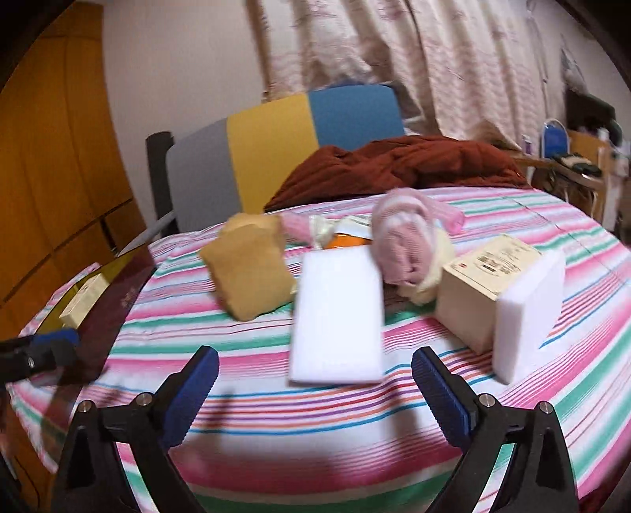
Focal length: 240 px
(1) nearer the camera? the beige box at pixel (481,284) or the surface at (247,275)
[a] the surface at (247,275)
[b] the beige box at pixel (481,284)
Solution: [b] the beige box at pixel (481,284)
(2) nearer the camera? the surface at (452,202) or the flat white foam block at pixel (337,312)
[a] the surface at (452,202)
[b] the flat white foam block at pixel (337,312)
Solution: [b] the flat white foam block at pixel (337,312)
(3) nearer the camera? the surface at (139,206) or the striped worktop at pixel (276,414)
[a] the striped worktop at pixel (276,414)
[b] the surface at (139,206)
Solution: [a] the striped worktop at pixel (276,414)
